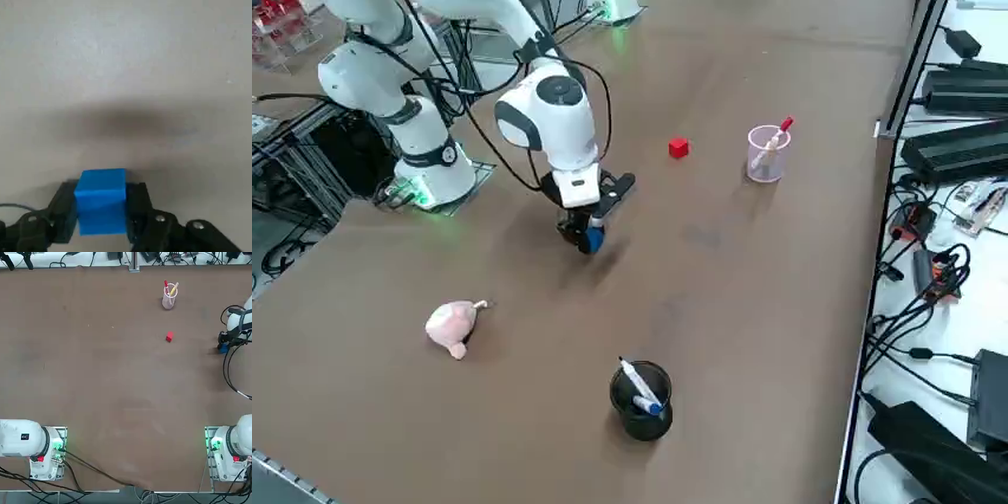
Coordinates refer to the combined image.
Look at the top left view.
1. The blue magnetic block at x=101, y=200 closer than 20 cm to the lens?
yes
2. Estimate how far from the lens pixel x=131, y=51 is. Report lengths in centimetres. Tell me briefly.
Pixel x=131, y=51 is at a depth of 15.1 cm.
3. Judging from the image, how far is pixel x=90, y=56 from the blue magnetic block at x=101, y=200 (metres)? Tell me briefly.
Between pixel x=90, y=56 and the blue magnetic block at x=101, y=200, the distance is 0.102 m.
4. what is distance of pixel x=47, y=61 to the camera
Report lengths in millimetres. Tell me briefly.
The z-distance from the camera to pixel x=47, y=61 is 151 mm.
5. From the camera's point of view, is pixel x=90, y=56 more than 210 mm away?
no
